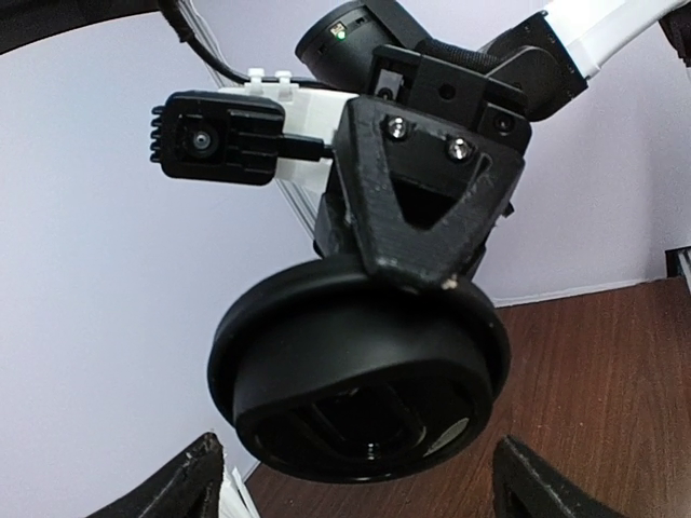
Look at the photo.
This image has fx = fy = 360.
distance camera point column 574, row 128
(a) 467 millimeters
(b) 770 millimeters
(a) 467 millimeters
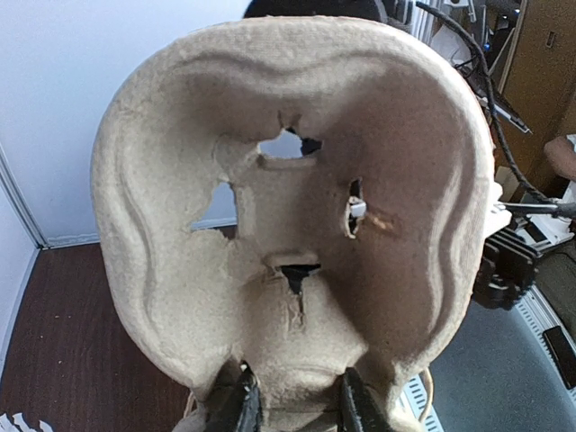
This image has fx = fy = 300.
distance camera point column 121, row 28
(a) 1867 millimeters
(b) 423 millimeters
(c) 889 millimeters
(b) 423 millimeters
